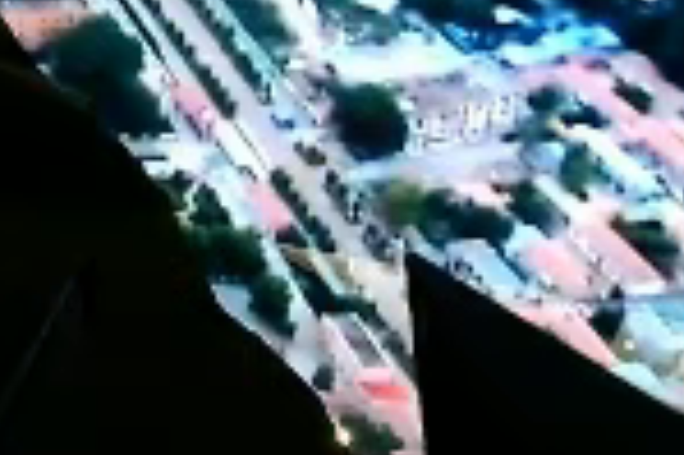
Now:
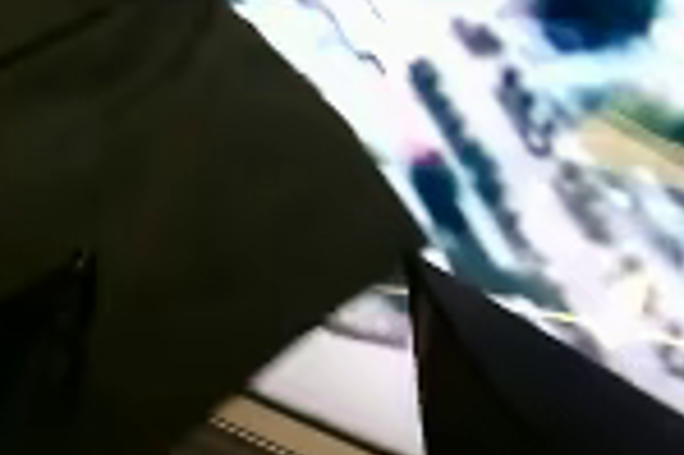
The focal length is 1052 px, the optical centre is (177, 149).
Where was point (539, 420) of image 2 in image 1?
on the gripper
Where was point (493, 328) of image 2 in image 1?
on the gripper
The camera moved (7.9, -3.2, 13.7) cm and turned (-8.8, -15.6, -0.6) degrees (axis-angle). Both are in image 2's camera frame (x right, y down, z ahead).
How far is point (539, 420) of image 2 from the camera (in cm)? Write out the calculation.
Same point in image 1: it moves with the camera, so can't triangulate
Estimated depth: about 12.5 cm
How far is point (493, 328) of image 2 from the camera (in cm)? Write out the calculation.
Same point in image 1: it moves with the camera, so can't triangulate
Estimated depth: about 14.4 cm
